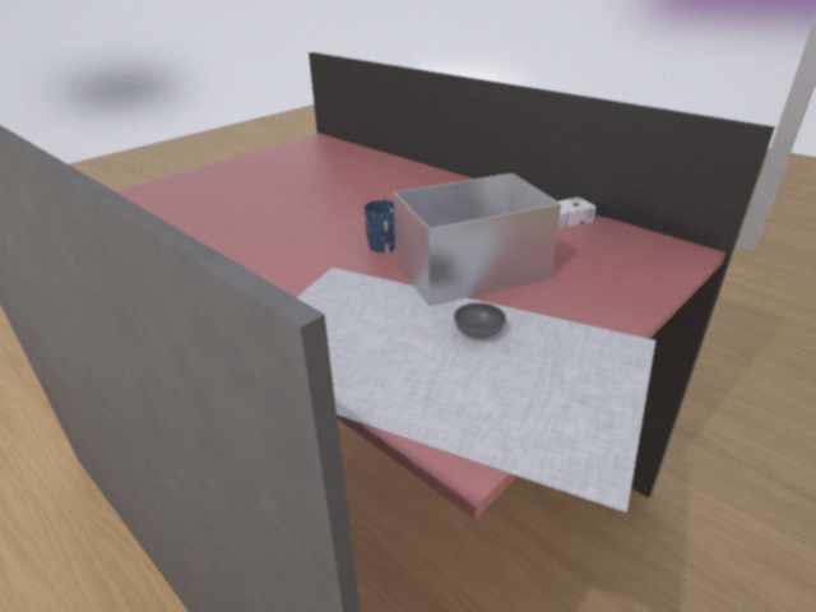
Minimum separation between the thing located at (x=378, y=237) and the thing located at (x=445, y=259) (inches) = 2 inches
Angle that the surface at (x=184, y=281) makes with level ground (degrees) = 90 deg
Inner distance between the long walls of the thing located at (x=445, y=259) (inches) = 7 inches
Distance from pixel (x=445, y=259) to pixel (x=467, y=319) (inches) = 5 inches
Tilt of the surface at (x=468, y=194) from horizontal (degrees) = 90 deg
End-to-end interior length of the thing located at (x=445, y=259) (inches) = 11 inches
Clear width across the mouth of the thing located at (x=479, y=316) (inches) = 3 inches
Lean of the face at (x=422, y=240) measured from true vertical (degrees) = 0 deg
